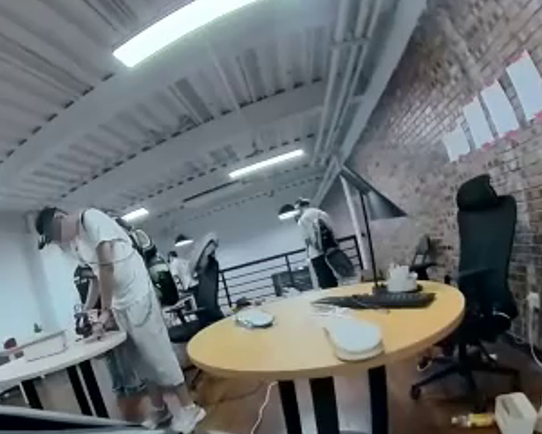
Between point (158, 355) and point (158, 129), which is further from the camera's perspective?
point (158, 129)

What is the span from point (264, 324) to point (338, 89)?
10.967ft

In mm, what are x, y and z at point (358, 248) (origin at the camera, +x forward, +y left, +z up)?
(5652, -1761, -579)

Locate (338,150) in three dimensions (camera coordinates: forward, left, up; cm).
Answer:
(581.5, -135.8, 132.3)

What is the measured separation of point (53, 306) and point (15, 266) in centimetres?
101.3

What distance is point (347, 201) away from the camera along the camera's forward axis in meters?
5.927

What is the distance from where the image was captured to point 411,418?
1.244m

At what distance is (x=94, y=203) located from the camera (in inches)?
156.50

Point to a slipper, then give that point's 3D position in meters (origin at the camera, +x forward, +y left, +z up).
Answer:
(351, 339), at (0.590, -0.193, -0.262)

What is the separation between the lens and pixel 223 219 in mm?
5648

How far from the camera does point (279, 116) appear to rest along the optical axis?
3.865 metres

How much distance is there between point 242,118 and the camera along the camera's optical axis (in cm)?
369.0

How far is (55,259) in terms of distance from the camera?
13.513ft

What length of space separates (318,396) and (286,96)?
3.800 m

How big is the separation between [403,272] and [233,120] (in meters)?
3.376

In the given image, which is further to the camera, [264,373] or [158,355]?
[158,355]

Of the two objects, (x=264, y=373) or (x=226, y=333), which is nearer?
(x=264, y=373)

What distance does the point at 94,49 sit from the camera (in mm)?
1990
